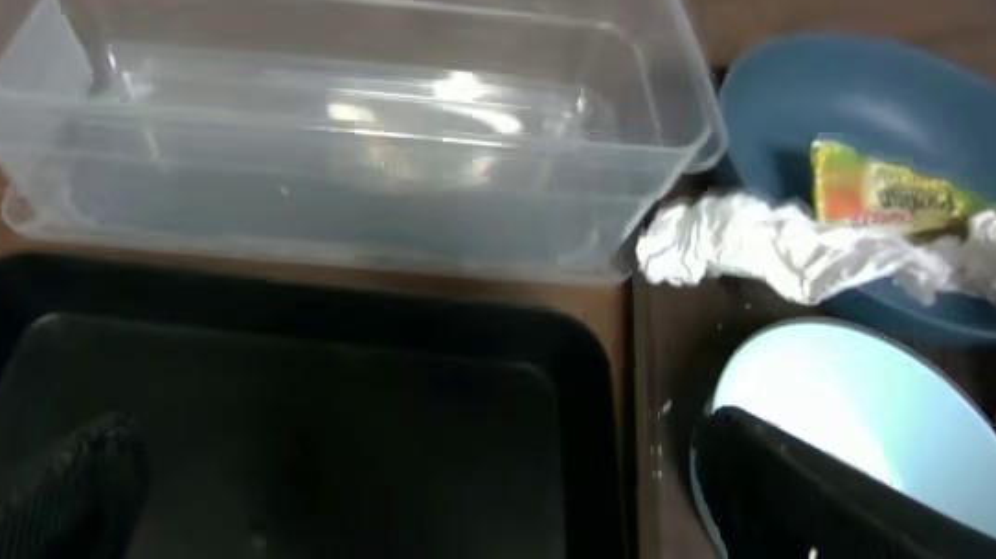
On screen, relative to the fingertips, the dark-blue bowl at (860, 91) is higher.
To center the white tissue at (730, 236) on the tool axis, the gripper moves 0.147 m right and 0.054 m down.
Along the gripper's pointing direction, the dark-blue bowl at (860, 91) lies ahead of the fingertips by 0.303 m.
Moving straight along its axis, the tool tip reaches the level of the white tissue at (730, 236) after 0.180 m.
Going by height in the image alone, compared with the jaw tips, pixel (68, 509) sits lower.
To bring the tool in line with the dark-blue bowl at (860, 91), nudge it right.
